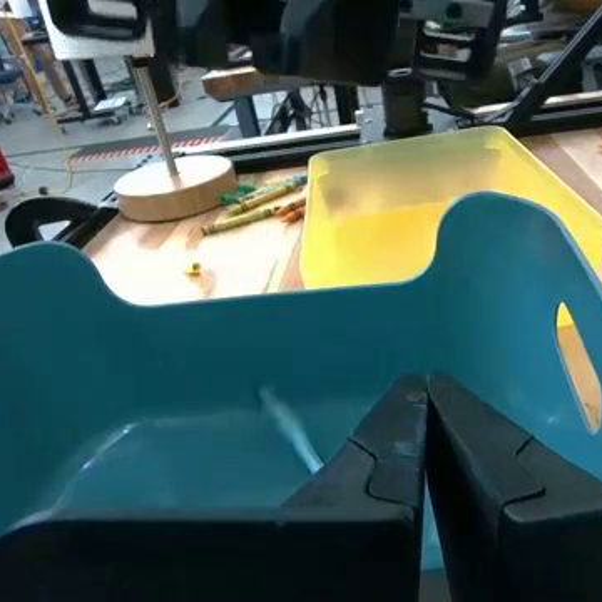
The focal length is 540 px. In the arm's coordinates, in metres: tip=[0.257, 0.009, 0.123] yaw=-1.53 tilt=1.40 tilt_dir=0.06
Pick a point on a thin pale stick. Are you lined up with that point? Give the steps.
Thin pale stick: at (285, 423)
Going straight down, the gripper lands: below the image
Gap right in the image ≈ -0.081 m
Gap up in the image ≈ 0.145 m
Image right, in the arm's axes = (cos(yaw), sin(yaw)) = (cos(-1.53), sin(-1.53)) = (0.041, -0.999)
Image up, in the arm's axes = (-sin(yaw), cos(yaw)) = (0.999, 0.041)
Move = gap right · image right + gap up · image up = -0.081 · (0.041, -0.999) + 0.145 · (0.999, 0.041) = (0.142, 0.087) m
New position = tip + move = (0.257, 0.009) + (0.142, 0.087) = (0.399, 0.096) m
Distance to move = √(0.142² + 0.087²) = 0.167 m
Lined up (within 0.02 m)? 0.167 ≥ 0.02, so no
